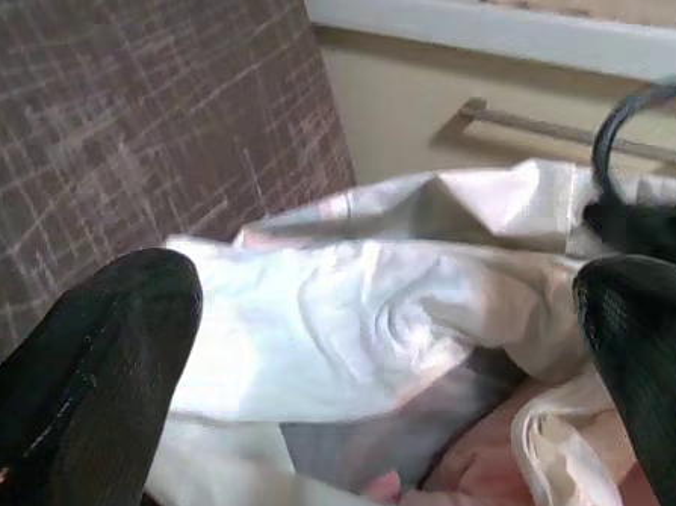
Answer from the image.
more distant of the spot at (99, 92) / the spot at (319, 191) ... The spot at (319, 191).
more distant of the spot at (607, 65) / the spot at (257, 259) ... The spot at (607, 65).
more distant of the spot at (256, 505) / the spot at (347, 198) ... The spot at (347, 198).
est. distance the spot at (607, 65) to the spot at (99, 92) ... 14.8 inches.
